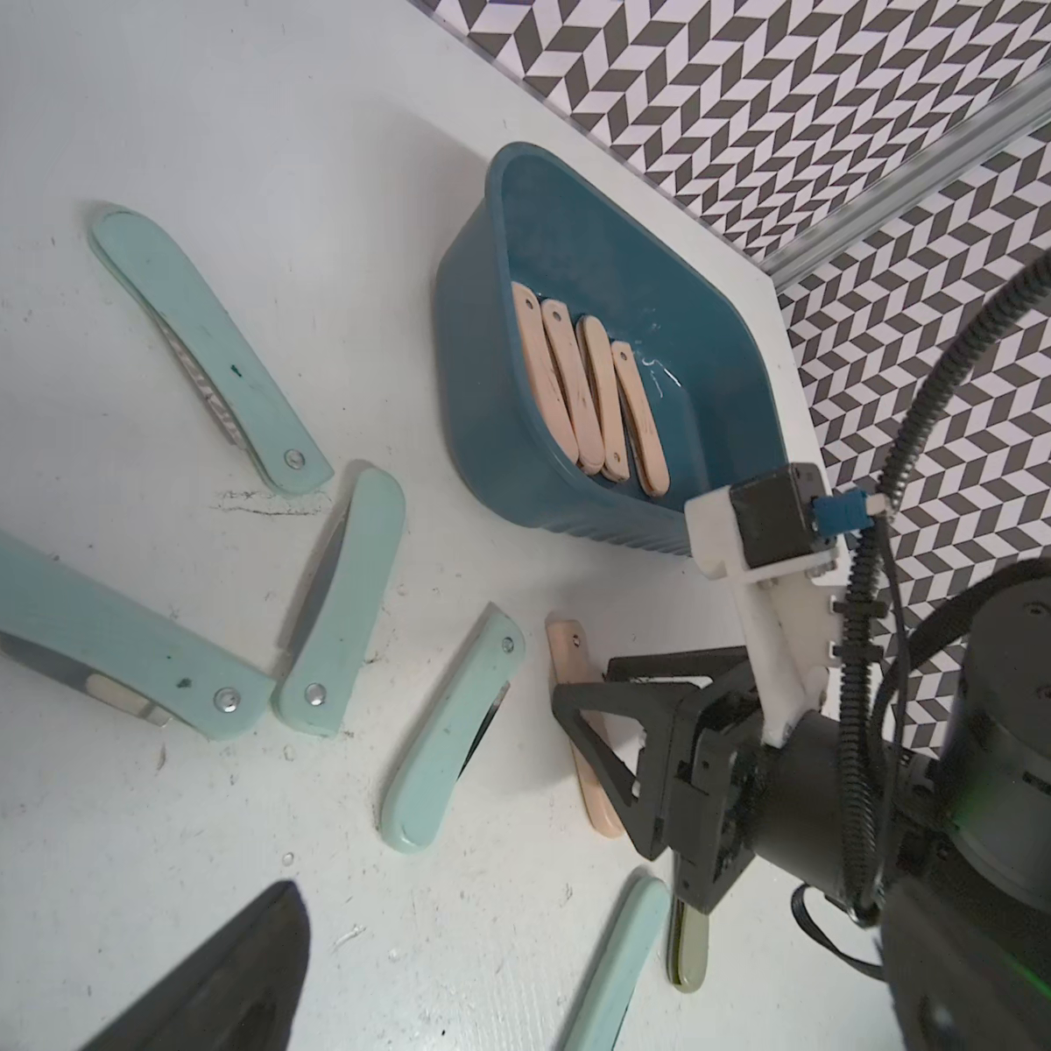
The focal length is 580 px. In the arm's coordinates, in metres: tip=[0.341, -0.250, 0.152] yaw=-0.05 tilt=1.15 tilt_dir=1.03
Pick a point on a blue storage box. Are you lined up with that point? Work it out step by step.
Blue storage box: pixel (546, 235)
Where the gripper would land, going straight down: (256, 886)
Gap right in the image ≈ 0.066 m
Gap up in the image ≈ 0.292 m
Image right, in the arm's axes = (cos(yaw), sin(yaw)) = (cos(-0.05), sin(-0.05)) = (0.999, -0.050)
Image up, in the arm's axes = (-sin(yaw), cos(yaw)) = (0.050, 0.999)
Move = gap right × image right + gap up × image up = 0.066 × (0.999, -0.050) + 0.292 × (0.050, 0.999) = (0.081, 0.288) m
Goal = tip + move = (0.341, -0.250) + (0.081, 0.288) = (0.422, 0.038) m
Length of the move = √(0.081² + 0.288²) = 0.299 m
Lined up (within 0.02 m)? 0.299 ≥ 0.02, so no
